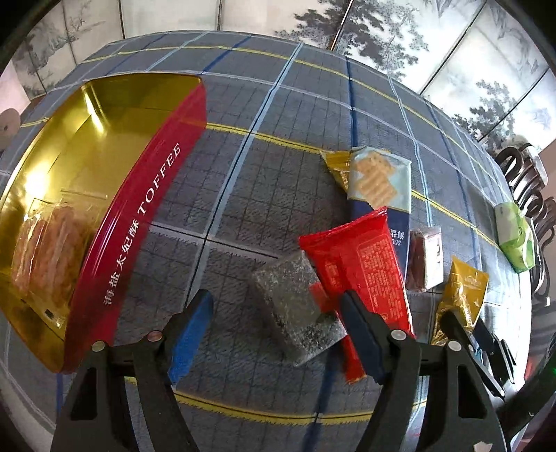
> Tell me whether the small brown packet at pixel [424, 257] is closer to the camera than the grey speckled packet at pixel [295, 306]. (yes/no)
No.
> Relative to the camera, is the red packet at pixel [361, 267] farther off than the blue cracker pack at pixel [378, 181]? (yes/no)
No.
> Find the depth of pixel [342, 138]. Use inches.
Approx. 8.0in.
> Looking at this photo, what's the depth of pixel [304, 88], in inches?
Approx. 9.1in.
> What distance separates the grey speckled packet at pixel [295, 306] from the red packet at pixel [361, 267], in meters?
Approx. 0.046m.
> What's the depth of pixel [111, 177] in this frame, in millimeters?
Approx. 141mm.
